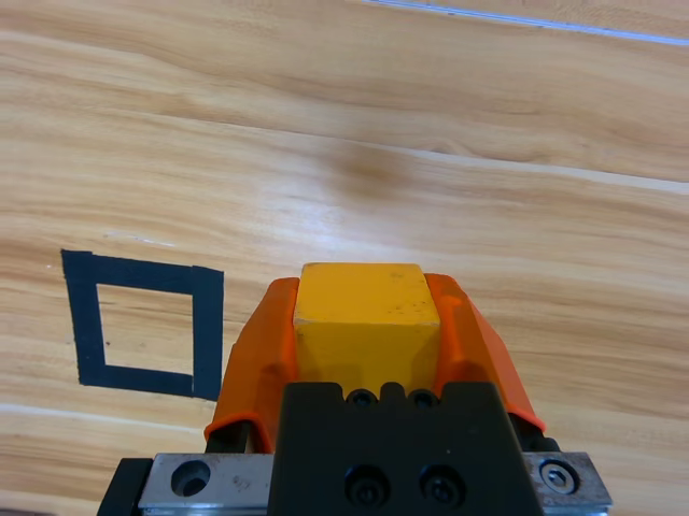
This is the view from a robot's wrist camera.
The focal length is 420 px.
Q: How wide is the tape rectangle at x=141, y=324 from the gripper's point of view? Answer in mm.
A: Approximately 100 mm
